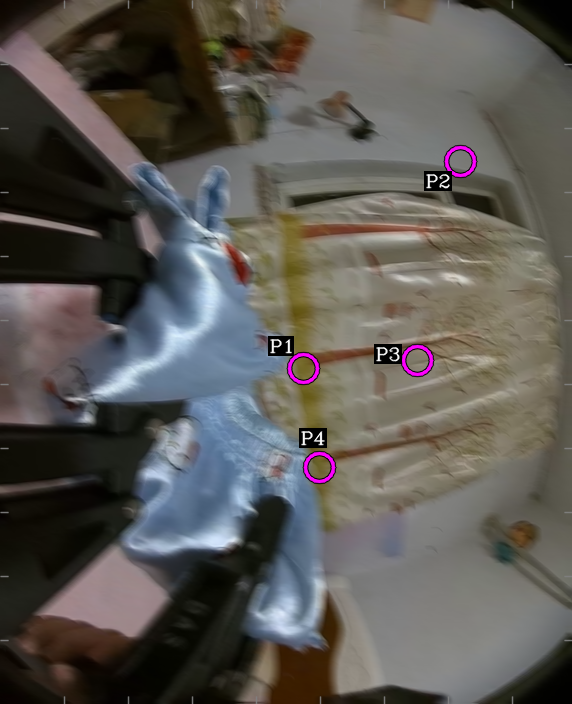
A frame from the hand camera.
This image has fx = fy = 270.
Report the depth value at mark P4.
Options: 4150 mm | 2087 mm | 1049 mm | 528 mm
1049 mm
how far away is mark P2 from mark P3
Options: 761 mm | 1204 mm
1204 mm
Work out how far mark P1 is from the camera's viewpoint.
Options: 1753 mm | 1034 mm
1034 mm
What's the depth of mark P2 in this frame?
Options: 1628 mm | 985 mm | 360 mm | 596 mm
985 mm
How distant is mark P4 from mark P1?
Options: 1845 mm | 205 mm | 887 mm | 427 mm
427 mm
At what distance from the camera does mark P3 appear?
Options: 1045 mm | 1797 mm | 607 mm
1045 mm
